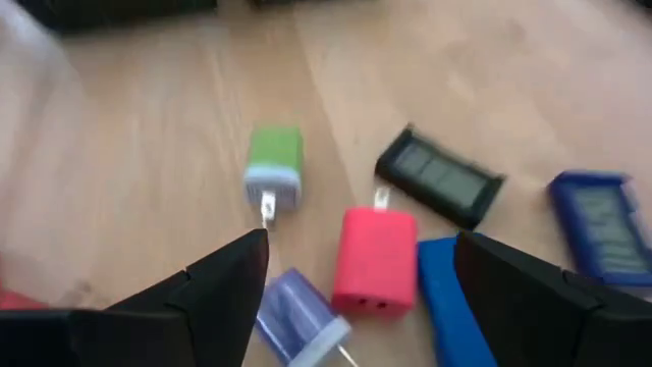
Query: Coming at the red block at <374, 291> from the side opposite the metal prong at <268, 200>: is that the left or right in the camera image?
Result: right
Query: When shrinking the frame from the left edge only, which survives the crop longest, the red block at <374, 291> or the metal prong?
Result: the red block
